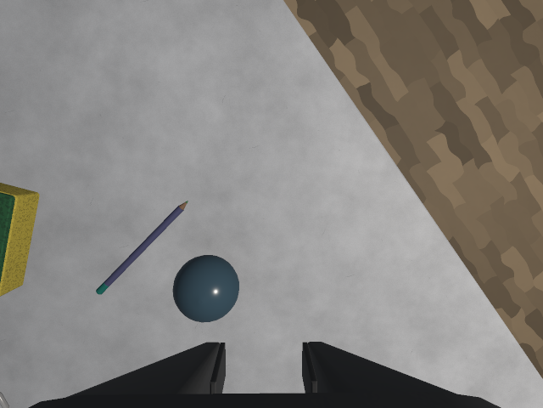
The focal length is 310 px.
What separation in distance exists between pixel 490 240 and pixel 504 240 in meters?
0.053

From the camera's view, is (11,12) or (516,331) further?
(516,331)

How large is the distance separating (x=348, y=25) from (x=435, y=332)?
3.438ft

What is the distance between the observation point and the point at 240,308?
1.189 ft

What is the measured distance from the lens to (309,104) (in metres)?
0.335

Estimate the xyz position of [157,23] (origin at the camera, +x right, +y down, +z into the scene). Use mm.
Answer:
(-116, -184, 321)

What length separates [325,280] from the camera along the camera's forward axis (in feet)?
1.184

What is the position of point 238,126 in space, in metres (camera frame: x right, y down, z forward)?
(-0.035, -0.083, 0.336)

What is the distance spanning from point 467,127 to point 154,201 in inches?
46.75

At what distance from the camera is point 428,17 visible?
1.087 meters

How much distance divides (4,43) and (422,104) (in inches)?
45.56

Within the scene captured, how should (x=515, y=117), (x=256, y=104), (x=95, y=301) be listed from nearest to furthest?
(x=256, y=104), (x=95, y=301), (x=515, y=117)

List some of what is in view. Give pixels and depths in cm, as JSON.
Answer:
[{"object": "ball", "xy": [205, 288], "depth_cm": 29.1}, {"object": "pen", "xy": [141, 248], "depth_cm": 34.2}]

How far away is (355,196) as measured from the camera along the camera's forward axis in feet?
1.146

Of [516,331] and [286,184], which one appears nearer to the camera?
[286,184]

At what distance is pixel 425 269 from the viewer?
36.2cm

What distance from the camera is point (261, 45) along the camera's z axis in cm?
32.6

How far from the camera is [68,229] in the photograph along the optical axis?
0.345 meters
